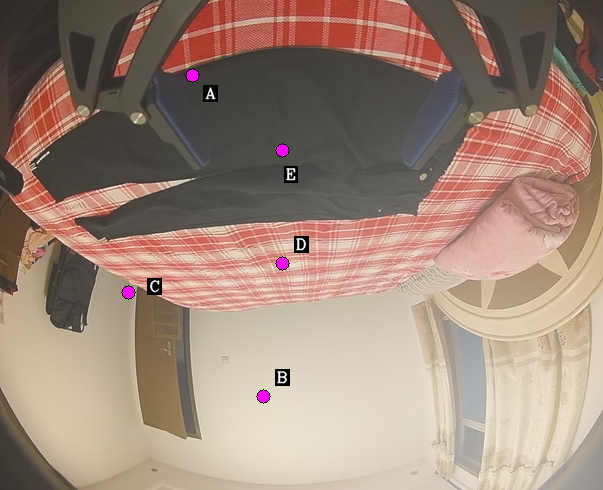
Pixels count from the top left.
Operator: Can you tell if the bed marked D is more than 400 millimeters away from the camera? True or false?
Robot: true
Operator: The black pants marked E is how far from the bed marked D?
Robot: 529 millimeters
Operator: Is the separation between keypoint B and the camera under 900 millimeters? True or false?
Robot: false
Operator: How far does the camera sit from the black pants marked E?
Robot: 331 millimeters
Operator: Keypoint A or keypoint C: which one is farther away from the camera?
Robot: keypoint C
